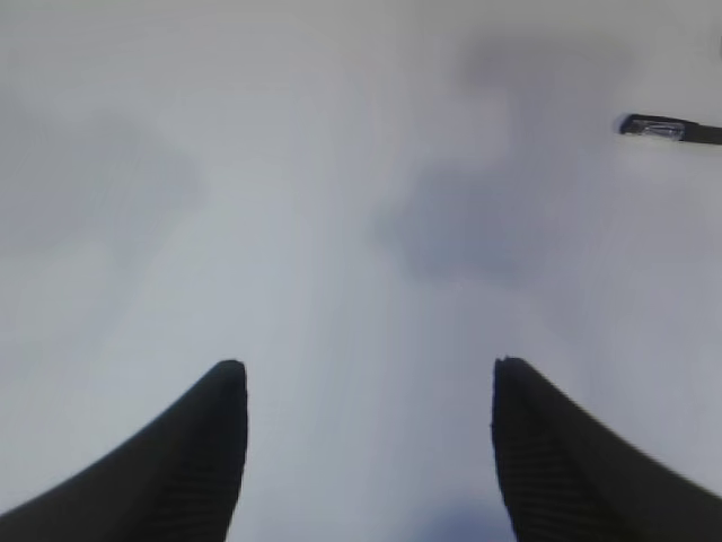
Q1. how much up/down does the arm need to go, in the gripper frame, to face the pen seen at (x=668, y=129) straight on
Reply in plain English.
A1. You need 0.8 in up.

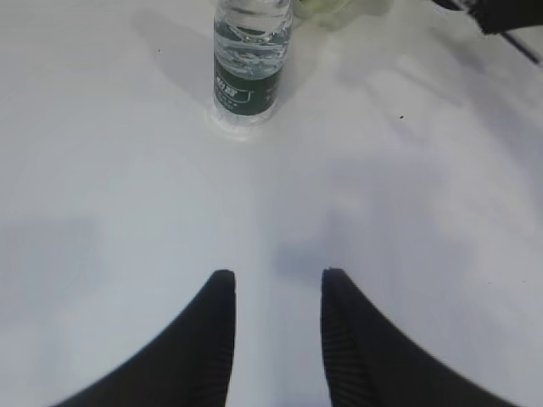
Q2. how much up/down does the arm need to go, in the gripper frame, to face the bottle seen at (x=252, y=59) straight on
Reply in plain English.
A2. You need 2.0 in up.

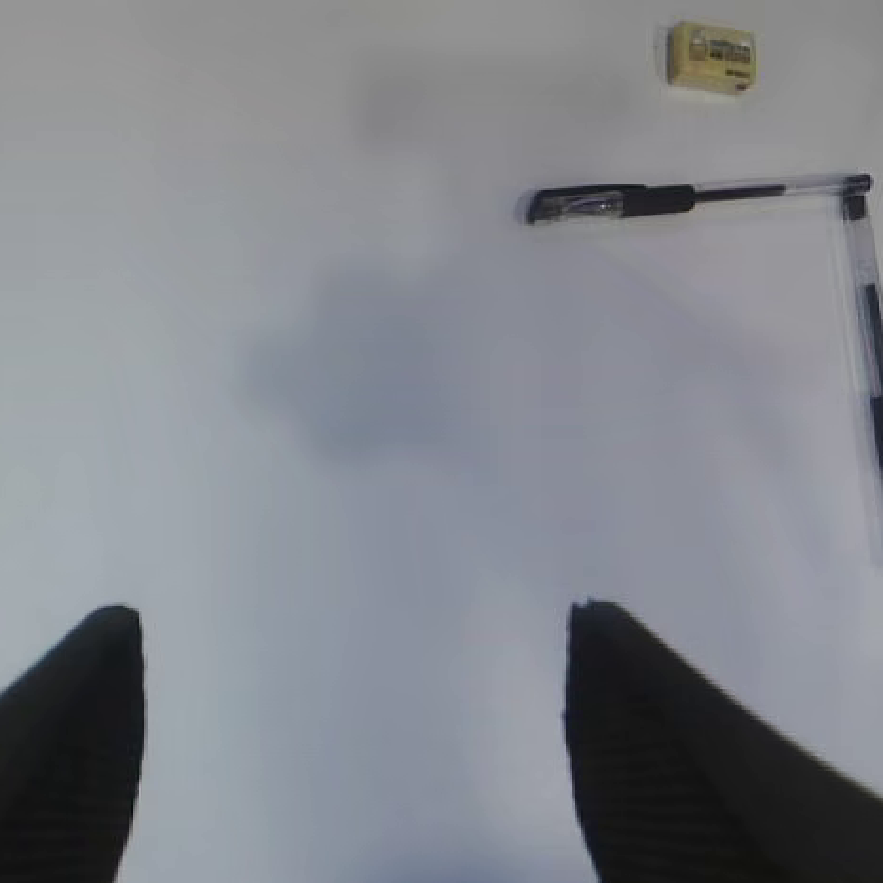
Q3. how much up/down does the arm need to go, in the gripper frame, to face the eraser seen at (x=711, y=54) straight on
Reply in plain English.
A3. You need 3.0 in up.

